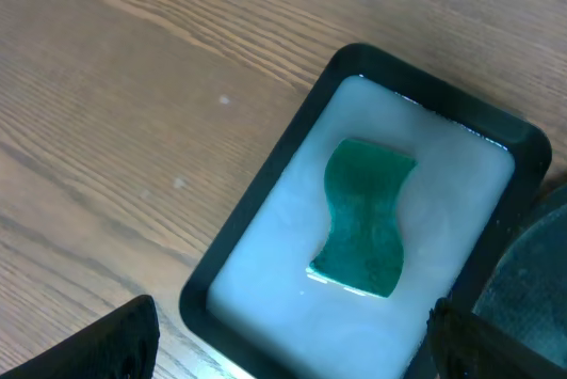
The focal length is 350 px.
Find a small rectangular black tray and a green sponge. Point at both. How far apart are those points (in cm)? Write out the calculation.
Small rectangular black tray: at (360, 59), depth: about 29.6 cm
Green sponge: at (358, 261), depth: about 26.2 cm
Difference in the image plane: about 16.6 cm
Depth difference = 29.6 - 26.2 = 3.4 cm
Total distance = sqrt(difference in the image plane^2 + depth difference^2) = sqrt(16.6^2 + 3.4^2) = 16.9 cm
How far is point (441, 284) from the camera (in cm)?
27.9
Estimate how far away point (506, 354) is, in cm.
6.4
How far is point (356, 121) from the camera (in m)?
0.31
